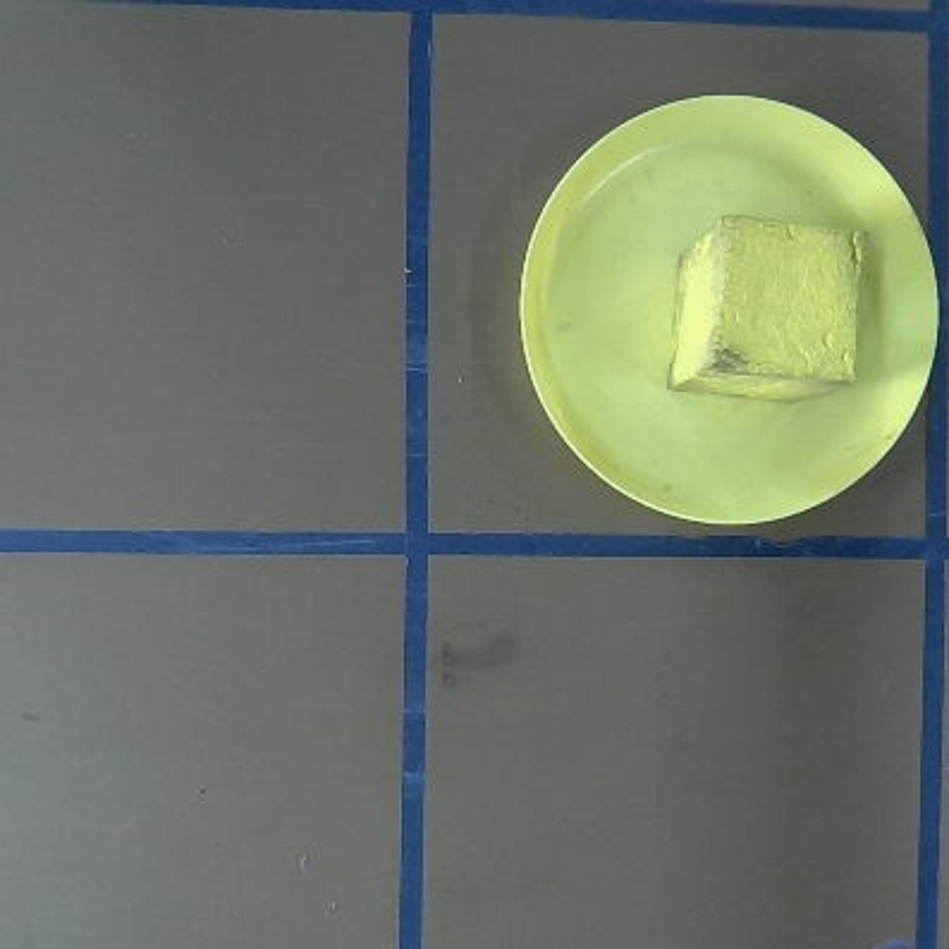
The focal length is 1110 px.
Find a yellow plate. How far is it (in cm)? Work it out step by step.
Location: (723, 460)
Endpoints: (730, 96), (730, 522)
Size in pixels = 522 - 96 = 426 px
Physical size ~ 18.3 cm
Depth = focal length * physical size / size in pixels = 1110 * 18.3 / 426 = 47.7 cm
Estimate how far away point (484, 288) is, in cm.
48.7
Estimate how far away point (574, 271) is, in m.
0.49
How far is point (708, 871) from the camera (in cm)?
50.1
